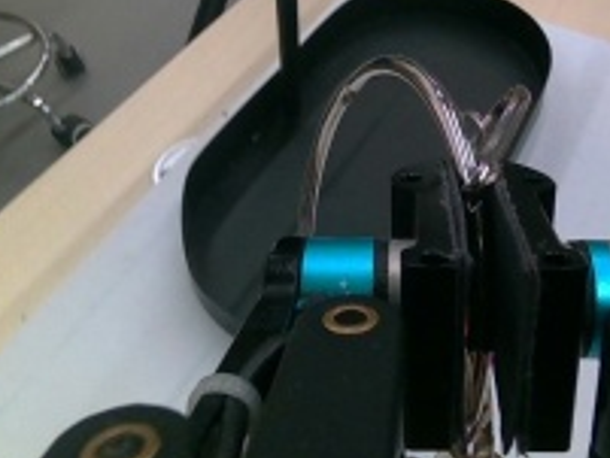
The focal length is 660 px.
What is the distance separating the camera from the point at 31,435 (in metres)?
0.32

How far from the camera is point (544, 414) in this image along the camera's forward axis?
3.23 inches

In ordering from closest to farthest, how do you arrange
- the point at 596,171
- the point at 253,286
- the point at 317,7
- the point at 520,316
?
the point at 520,316 < the point at 253,286 < the point at 596,171 < the point at 317,7

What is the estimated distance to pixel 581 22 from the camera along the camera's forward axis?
49.4cm

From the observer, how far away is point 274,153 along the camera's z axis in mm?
404

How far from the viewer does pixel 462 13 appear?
0.47 meters

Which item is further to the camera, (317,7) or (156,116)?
(317,7)

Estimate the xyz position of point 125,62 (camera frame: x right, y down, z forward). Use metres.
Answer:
(-0.377, -0.359, 1.460)

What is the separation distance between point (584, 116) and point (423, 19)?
0.14 meters

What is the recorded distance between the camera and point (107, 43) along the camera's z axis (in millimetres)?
1500

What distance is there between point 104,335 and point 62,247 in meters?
0.08

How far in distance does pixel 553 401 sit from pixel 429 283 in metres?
0.02

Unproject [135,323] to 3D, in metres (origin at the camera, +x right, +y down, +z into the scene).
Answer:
(-0.083, 0.046, 0.347)

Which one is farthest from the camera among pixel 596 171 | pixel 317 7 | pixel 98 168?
pixel 317 7

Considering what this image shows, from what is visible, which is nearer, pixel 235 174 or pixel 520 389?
pixel 520 389

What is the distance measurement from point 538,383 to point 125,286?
0.30 m

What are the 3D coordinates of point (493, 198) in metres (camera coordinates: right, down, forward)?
(0.029, -0.005, 0.100)

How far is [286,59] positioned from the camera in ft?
1.26

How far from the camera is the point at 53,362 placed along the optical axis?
33.9 cm

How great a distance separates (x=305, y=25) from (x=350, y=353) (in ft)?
1.57

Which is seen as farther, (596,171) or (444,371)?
(596,171)

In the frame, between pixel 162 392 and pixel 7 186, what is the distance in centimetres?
105.5

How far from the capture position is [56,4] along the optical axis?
1.59 metres
